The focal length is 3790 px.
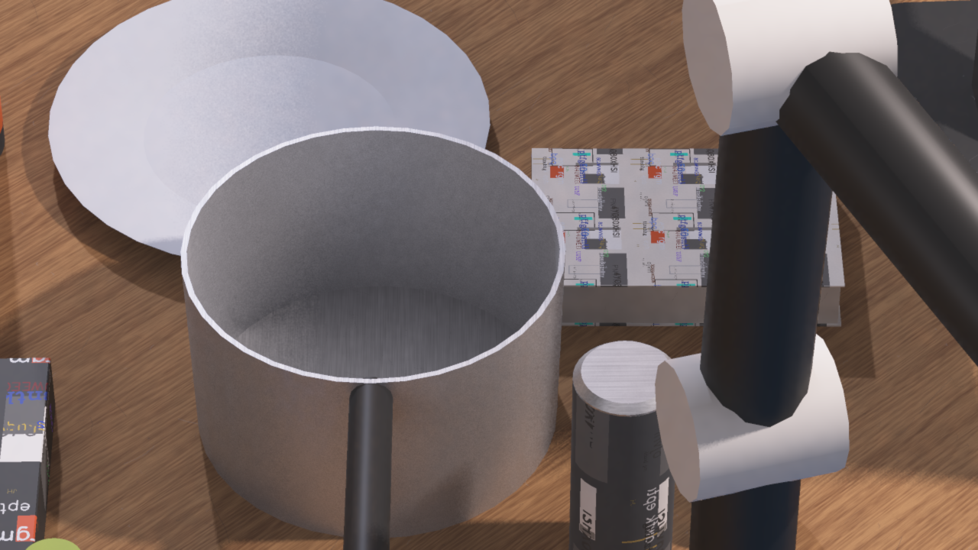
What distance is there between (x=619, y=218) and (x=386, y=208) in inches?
5.30

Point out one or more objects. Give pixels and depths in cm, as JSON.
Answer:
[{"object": "plate", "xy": [243, 98], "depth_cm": 223.7}, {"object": "can", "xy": [619, 452], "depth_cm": 187.6}]

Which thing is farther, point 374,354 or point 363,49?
point 363,49

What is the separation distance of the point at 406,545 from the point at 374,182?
21.4 centimetres

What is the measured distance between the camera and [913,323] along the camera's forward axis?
82.64 inches

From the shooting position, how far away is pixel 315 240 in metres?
2.084

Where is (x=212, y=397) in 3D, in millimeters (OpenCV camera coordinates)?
(-143, 64, 1970)

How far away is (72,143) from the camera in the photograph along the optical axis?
86.22 inches

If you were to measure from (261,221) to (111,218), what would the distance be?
4.88 inches

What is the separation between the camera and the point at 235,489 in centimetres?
200.0

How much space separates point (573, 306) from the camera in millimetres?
2090

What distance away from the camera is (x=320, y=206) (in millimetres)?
2071

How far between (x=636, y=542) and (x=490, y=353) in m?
0.122

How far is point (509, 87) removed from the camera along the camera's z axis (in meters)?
2.251

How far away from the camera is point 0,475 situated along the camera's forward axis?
195.9 cm

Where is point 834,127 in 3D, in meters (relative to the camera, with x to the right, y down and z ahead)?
(0.142, -0.061, 1.555)

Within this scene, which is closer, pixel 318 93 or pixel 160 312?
pixel 160 312

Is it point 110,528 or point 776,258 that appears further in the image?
point 110,528
